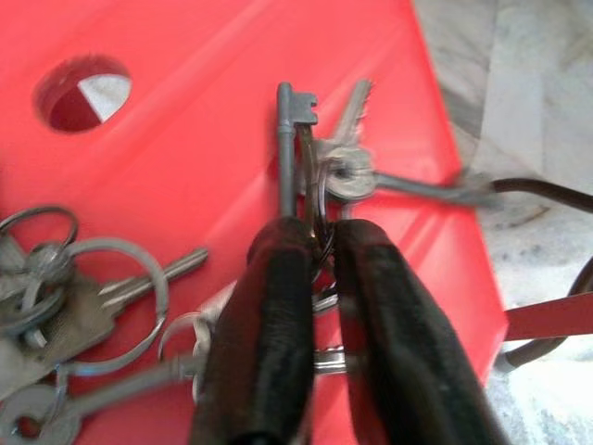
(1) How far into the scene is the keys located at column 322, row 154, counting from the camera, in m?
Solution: About 0.113 m.
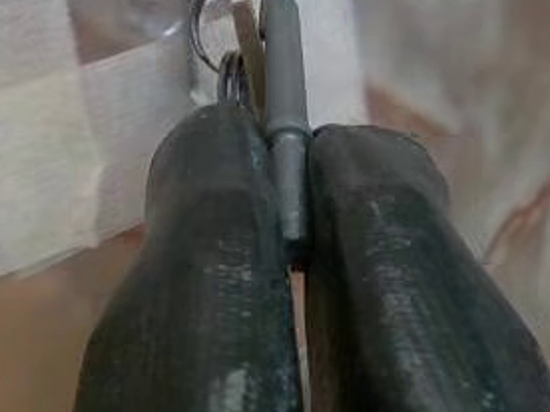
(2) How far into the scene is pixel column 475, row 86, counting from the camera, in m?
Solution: About 0.216 m.
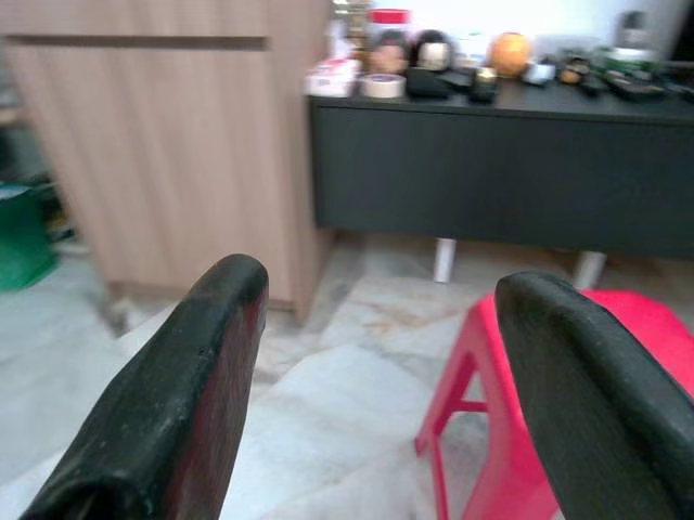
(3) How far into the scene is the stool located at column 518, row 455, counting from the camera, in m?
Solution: About 0.459 m.
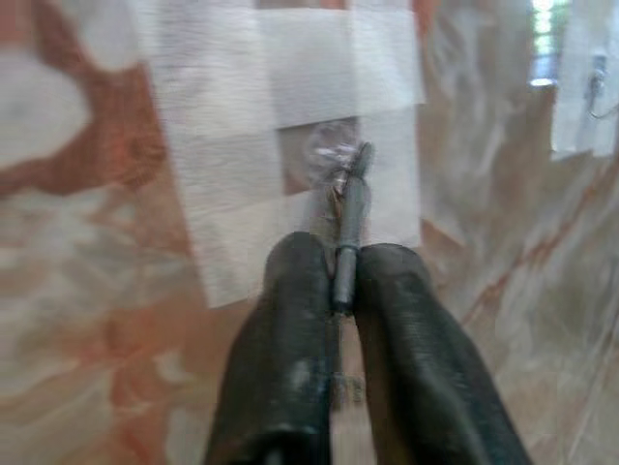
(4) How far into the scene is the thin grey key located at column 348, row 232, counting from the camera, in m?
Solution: About 0.116 m.
